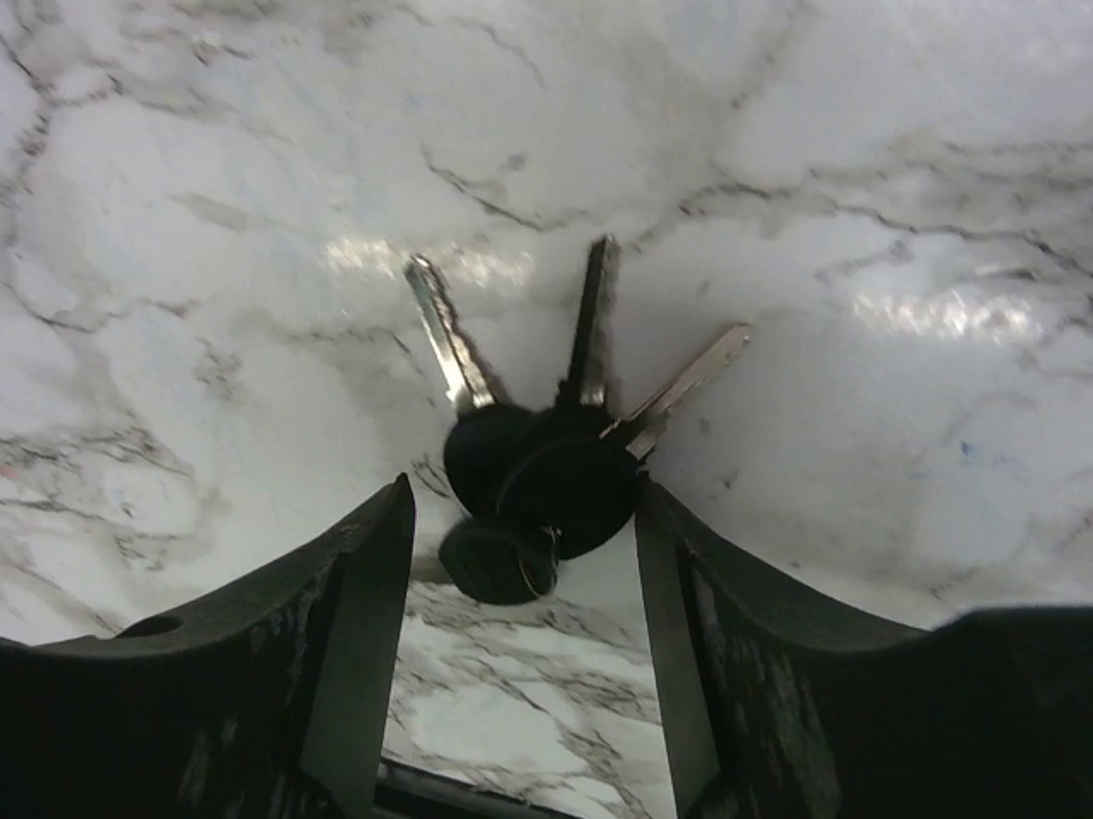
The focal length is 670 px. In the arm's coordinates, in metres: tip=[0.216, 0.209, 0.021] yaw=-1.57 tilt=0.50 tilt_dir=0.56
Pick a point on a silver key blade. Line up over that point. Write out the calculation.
Silver key blade: at (465, 374)
Spot straight below the gripper: (523, 501)
Offset right in the image ≈ -0.015 m
Offset up in the image ≈ 0.025 m
Image right, in the arm's axes = (cos(yaw), sin(yaw)) = (cos(-1.57), sin(-1.57)) = (0.001, -1.000)
Image up, in the arm's axes = (-sin(yaw), cos(yaw)) = (1.000, 0.001)
Move = offset right · image right + offset up · image up = -0.015 · (0.001, -1.000) + 0.025 · (1.000, 0.001) = (0.025, 0.015) m
Target = tip + move = (0.216, 0.209) + (0.025, 0.015) = (0.241, 0.224) m
Distance to move = √(0.025² + 0.015²) = 0.029 m
Lined up to begin with (within 0.02 m)? 0.029 ≥ 0.02, so no
